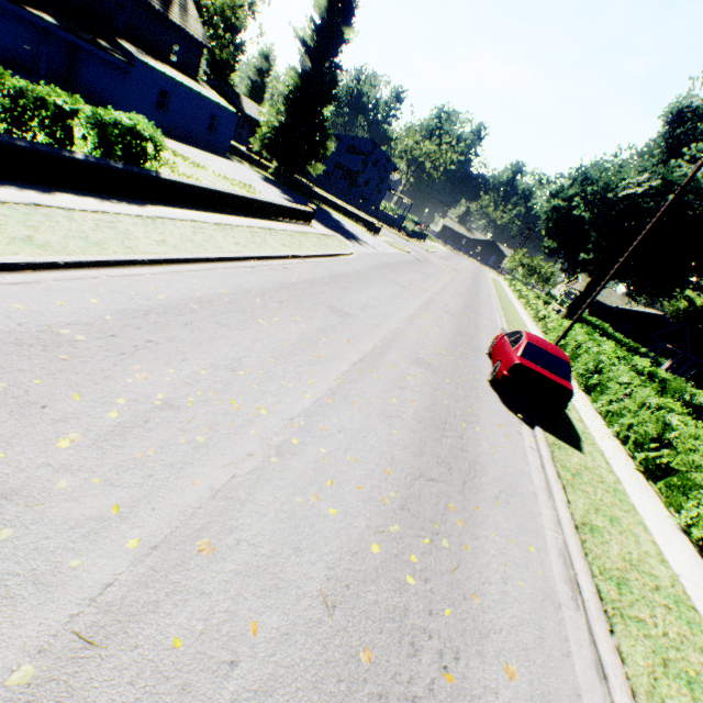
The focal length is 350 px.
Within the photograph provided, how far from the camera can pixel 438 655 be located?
10.2 ft

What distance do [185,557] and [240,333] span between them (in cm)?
399

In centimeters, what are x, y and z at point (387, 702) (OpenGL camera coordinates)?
(27, -264, -264)

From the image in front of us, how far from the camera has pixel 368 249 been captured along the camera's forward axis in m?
21.8

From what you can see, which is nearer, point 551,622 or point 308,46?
point 551,622

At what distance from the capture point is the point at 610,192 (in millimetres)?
28688

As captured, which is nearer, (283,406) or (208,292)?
(283,406)

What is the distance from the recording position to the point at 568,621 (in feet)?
13.5

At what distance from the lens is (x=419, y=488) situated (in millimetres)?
4887

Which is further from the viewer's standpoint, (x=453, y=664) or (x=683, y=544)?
(x=683, y=544)

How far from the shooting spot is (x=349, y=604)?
312 cm

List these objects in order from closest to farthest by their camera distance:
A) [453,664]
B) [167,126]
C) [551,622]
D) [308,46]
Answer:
[453,664] → [551,622] → [167,126] → [308,46]

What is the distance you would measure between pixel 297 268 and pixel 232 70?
7210 centimetres

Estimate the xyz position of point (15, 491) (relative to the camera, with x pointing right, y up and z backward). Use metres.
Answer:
(-2.58, -1.08, -2.70)

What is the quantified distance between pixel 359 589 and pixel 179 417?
2.62 meters

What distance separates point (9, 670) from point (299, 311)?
6.98m

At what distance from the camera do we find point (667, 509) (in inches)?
315

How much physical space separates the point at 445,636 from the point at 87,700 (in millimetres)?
2783

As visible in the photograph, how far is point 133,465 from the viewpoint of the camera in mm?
3299

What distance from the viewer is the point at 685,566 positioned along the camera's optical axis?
20.5 ft

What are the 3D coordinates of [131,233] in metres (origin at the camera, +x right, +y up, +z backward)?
(-4.70, 2.52, -7.50)

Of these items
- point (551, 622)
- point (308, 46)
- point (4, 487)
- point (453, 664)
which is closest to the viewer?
point (4, 487)

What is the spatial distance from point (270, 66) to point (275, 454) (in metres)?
88.4
